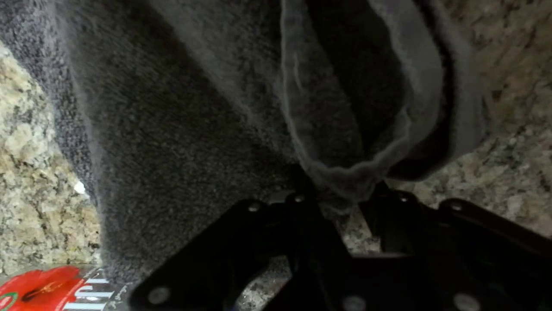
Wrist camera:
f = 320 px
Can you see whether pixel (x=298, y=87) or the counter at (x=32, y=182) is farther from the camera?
counter at (x=32, y=182)

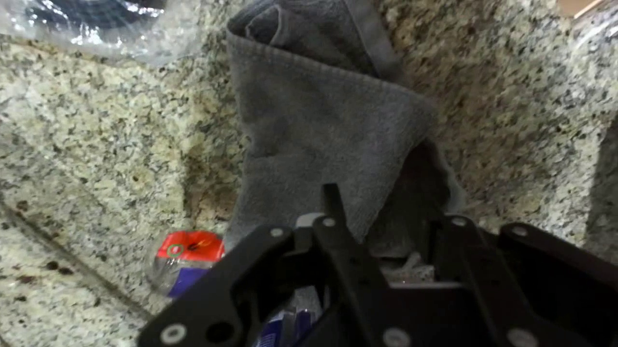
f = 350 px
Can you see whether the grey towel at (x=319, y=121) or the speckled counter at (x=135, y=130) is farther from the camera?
speckled counter

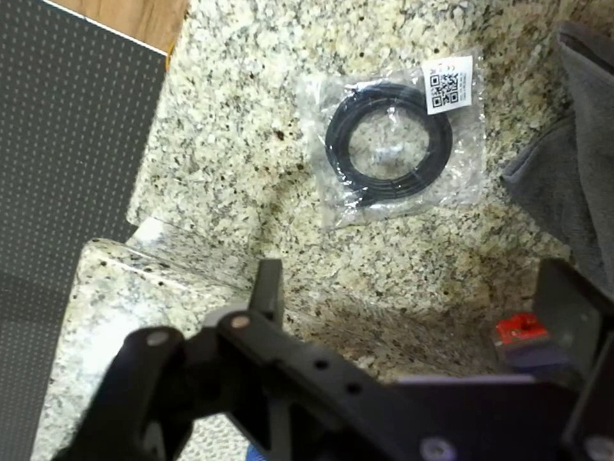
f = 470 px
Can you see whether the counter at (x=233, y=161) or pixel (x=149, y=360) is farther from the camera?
counter at (x=233, y=161)

